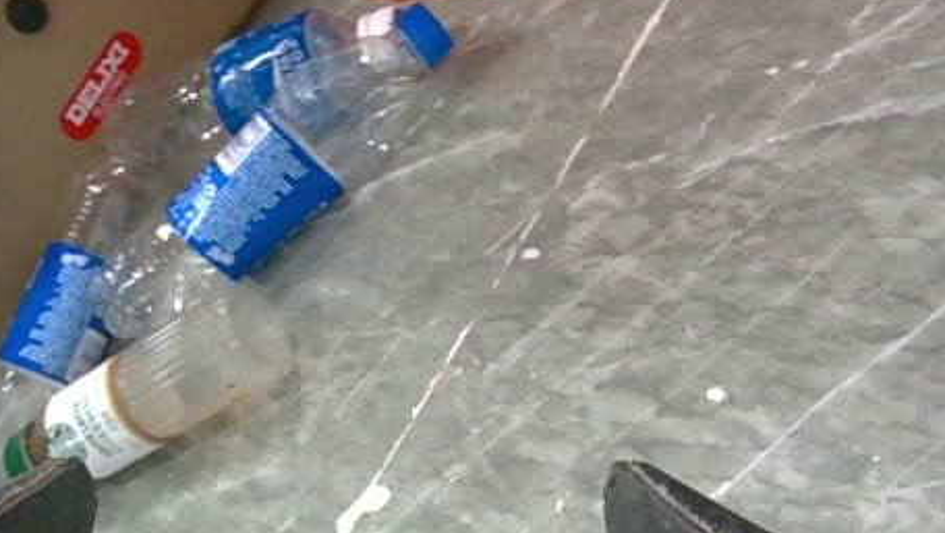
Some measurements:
Would the bottle @ (x=303, y=154) be cut away before the middle if you cropped the photo bit by bit from its left side? Answer: yes
To get the bottle @ (x=303, y=154) more centred, should the arm rotate the camera a bit left? Answer: yes
